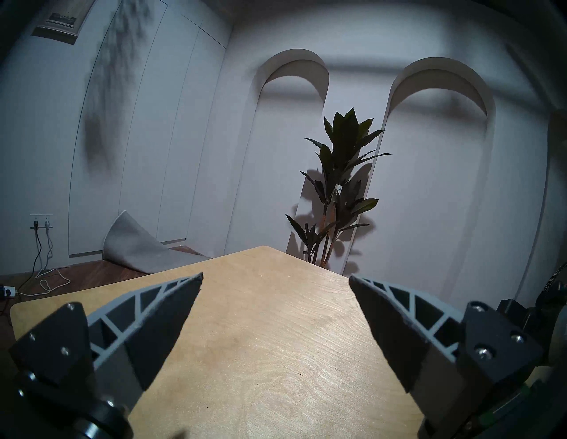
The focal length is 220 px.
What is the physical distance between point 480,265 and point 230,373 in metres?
1.802

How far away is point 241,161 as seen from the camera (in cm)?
226.5

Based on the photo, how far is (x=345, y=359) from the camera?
0.265 metres

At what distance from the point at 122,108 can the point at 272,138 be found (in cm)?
132.7

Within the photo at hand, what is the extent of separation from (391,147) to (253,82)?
4.755 feet

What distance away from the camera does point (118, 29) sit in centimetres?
114.5

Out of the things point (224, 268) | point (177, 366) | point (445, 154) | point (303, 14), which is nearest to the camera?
point (177, 366)

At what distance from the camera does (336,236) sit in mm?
1676

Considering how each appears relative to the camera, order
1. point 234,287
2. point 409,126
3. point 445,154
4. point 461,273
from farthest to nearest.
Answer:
point 409,126, point 445,154, point 461,273, point 234,287

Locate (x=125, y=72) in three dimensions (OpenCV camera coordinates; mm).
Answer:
(-1158, -1094, 1355)

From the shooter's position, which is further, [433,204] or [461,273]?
[433,204]

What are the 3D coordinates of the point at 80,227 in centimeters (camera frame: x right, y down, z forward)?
(-152.0, 6.8, 142.0)

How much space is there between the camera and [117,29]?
1.140m

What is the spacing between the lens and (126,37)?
1.229 m

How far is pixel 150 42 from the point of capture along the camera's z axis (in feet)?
4.624

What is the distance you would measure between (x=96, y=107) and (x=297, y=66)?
1.796 meters

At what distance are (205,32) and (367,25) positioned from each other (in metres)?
1.499

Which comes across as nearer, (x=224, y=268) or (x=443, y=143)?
(x=224, y=268)

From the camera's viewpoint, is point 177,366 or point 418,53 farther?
point 418,53

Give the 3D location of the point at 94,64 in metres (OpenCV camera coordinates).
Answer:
(-1.275, -1.058, 1.126)

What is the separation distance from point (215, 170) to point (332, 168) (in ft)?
4.301

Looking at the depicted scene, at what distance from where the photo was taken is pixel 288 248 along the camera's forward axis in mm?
1930

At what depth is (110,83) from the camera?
1.288 metres
